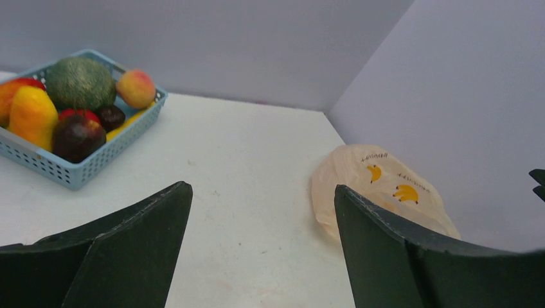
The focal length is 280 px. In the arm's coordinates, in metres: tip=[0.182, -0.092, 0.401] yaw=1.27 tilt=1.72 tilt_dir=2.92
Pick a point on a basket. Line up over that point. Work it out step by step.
Basket: pixel (77, 173)
Spot straight below the gripper: below the image
Offset right in the image ≈ -0.188 m
Offset up in the image ≈ 0.217 m
Image right, in the arm's axes = (cos(yaw), sin(yaw)) = (cos(1.27), sin(1.27)) = (0.296, 0.955)
Image up, in the arm's axes = (-sin(yaw), cos(yaw)) = (-0.955, 0.296)
Move = offset right × image right + offset up × image up = -0.188 × (0.296, 0.955) + 0.217 × (-0.955, 0.296) = (-0.263, -0.115) m
New position = tip + move = (0.182, -0.092) + (-0.263, -0.115) = (-0.081, -0.207) m
Distance to move = √((-0.263)² + (-0.115)²) = 0.287 m
Lined up already (within 0.02 m)? 0.287 ≥ 0.02, so no
